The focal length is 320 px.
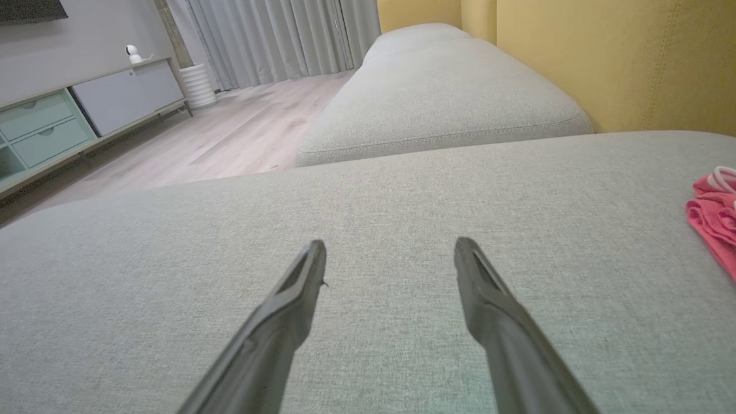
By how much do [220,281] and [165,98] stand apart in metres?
2.96

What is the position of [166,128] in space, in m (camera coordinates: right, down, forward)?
(-1.660, -0.648, 2.743)

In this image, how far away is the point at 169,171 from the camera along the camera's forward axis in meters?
1.76

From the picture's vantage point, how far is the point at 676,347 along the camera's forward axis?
5.47 inches

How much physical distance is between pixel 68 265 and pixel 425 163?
0.37 metres

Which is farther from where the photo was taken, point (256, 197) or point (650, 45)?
point (650, 45)

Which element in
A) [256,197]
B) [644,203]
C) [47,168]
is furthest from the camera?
[47,168]

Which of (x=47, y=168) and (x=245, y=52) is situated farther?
(x=245, y=52)

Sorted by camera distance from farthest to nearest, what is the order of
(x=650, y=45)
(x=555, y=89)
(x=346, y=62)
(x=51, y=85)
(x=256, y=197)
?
(x=346, y=62)
(x=51, y=85)
(x=555, y=89)
(x=650, y=45)
(x=256, y=197)

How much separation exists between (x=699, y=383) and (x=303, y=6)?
12.760ft

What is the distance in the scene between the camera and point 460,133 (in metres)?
0.55

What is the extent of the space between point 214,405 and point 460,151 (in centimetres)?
37.9

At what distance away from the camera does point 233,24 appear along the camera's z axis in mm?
3467

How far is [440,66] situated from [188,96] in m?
2.90

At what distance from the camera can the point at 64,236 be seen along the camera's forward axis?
380 millimetres

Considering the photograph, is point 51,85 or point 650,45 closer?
point 650,45

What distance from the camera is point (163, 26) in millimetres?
2974

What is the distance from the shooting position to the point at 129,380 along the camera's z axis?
0.19 m

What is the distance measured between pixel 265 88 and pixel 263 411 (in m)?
3.79

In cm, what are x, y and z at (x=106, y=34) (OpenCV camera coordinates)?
(-192.9, -127.4, 245.2)

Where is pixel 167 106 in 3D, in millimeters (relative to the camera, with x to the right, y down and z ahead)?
(-1585, -793, 2640)

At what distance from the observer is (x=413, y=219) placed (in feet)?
0.85

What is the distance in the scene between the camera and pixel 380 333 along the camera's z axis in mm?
176
